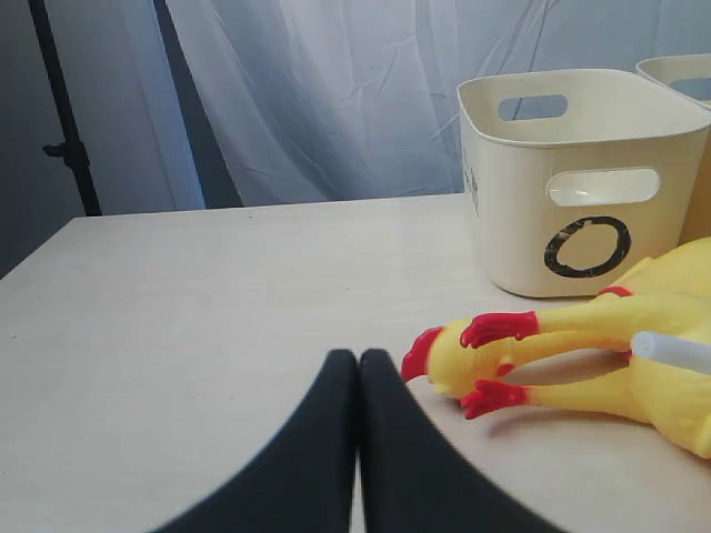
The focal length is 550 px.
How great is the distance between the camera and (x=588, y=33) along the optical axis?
0.739 meters

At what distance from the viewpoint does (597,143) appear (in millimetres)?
395

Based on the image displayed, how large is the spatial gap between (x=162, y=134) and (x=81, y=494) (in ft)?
2.732

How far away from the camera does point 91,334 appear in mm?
490

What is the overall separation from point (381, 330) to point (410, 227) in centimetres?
19.4

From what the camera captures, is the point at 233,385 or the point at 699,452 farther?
the point at 233,385

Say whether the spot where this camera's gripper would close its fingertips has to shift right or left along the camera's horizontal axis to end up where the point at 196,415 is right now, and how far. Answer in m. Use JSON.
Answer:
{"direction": "left", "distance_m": 0.114}

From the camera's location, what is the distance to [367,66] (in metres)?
0.787

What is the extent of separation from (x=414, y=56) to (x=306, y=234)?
12.56 inches

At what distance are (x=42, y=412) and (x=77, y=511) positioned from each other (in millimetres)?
106

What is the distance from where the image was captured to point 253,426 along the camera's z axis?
1.234ft

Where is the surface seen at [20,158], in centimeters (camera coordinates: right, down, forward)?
(-67.0, -16.8, 111.0)

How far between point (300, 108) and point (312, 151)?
0.076m

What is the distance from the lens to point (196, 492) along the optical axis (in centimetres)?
33.4

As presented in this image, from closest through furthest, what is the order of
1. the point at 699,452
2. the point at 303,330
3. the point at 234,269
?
1. the point at 699,452
2. the point at 303,330
3. the point at 234,269

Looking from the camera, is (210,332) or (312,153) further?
(312,153)

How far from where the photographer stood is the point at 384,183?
891mm

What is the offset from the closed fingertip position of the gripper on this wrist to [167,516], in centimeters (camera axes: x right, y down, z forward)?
(-11.0, 12.8, 20.2)

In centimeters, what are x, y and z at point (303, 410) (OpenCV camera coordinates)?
(-0.8, 2.7, 8.9)

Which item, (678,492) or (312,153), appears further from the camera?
(312,153)

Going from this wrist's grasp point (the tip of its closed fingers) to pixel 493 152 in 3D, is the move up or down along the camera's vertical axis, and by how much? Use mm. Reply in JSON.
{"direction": "up", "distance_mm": 102}

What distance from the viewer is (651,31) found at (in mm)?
731

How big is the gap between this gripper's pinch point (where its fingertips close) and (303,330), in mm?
354

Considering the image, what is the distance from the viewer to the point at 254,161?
0.972 metres

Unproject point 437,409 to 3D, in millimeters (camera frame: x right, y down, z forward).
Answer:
(57, 115, 376)

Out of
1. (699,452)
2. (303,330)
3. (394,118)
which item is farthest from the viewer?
(394,118)

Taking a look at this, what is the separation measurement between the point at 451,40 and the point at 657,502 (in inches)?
24.24
